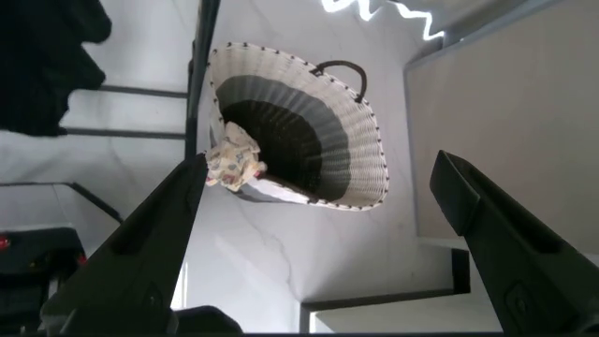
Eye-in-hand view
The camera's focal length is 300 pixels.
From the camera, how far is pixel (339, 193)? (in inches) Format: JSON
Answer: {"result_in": 36.3}
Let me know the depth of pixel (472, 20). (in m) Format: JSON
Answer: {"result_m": 1.344}
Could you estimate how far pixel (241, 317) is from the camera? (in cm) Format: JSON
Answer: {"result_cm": 105.1}
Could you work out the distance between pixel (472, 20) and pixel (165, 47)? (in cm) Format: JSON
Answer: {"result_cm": 130.1}
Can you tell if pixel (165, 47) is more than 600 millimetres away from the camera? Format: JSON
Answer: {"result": true}
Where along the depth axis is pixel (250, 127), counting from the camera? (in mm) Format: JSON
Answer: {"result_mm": 1023}
